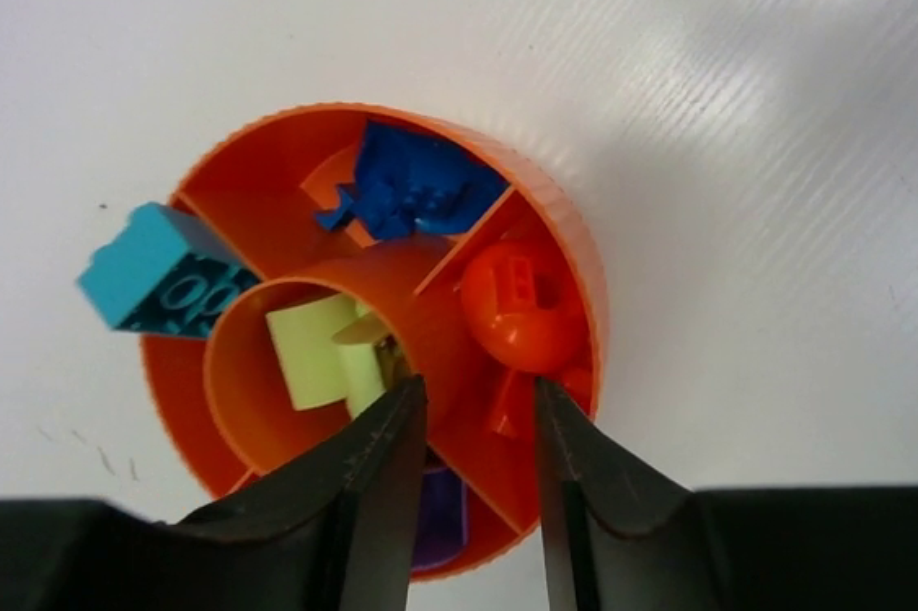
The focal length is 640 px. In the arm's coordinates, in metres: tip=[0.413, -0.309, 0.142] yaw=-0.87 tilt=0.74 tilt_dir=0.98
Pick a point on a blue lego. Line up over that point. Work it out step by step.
Blue lego: pixel (167, 277)
Where the gripper would land: (524, 343)
Error right in the image ≈ -0.089 m
Error up in the image ≈ 0.025 m
Image right, in the arm's axes = (cos(yaw), sin(yaw)) = (cos(-0.87), sin(-0.87)) = (0.645, -0.764)
Image up, in the arm's axes = (-sin(yaw), cos(yaw)) = (0.764, 0.645)
Move = error right × image right + error up × image up = -0.089 × (0.645, -0.764) + 0.025 × (0.764, 0.645) = (-0.038, 0.084) m
New position = tip + move = (0.413, -0.309) + (-0.038, 0.084) = (0.375, -0.225) m
Distance to move = √((-0.038)² + 0.084²) = 0.092 m
Already lined up (within 0.02 m)? 0.092 ≥ 0.02, so no
